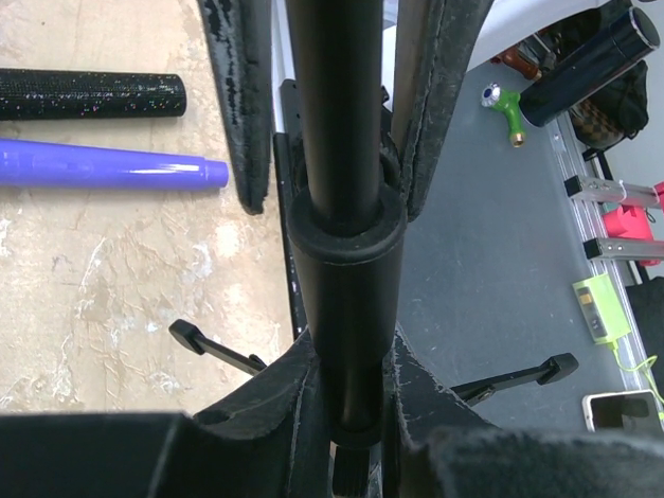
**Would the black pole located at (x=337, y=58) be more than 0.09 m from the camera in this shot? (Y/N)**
N

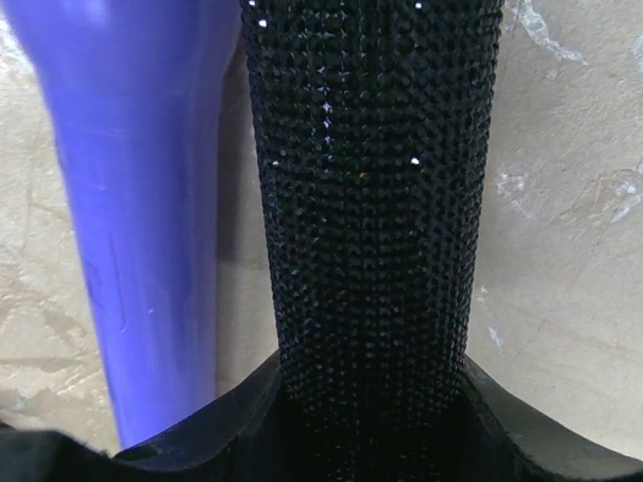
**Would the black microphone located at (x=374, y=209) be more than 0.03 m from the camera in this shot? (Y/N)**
Y

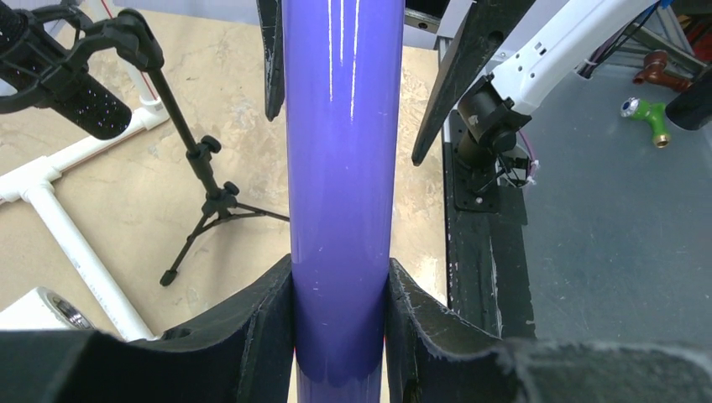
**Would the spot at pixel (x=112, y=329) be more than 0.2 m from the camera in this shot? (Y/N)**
Y

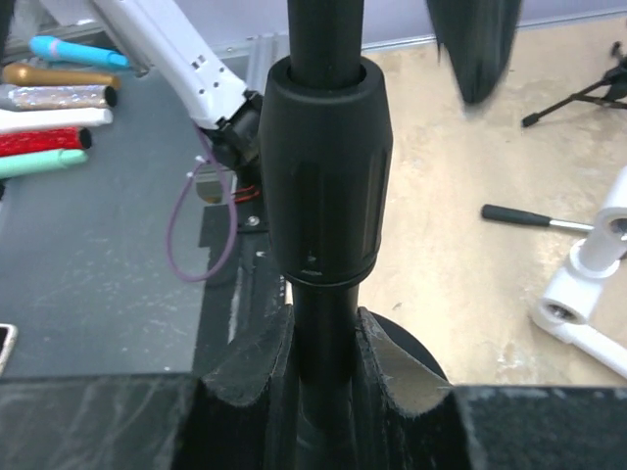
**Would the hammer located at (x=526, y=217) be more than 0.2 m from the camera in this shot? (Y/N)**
Y

